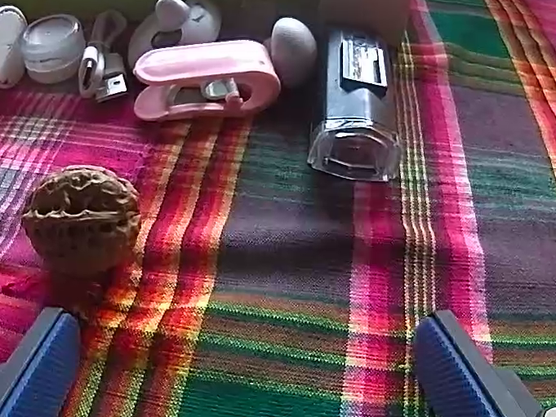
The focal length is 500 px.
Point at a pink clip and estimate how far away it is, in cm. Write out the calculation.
Position in the image: (230, 77)
Edges: (142, 83), (277, 76)
Apparent span = √((277 - 142)² + (83 - 76)²) = 135 px
Physical span ≈ 4.4 cm
Distance from the camera = focal length × physical span / apparent span = 500 × 4.4 / 135 = 16.3 cm
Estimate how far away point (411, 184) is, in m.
0.153
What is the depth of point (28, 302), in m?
0.125
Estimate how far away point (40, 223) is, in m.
0.117
